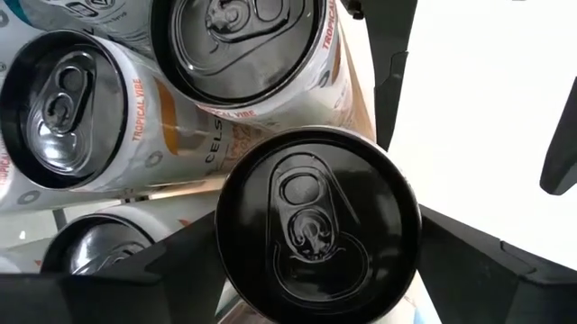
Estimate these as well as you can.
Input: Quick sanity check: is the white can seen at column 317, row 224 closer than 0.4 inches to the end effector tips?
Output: no
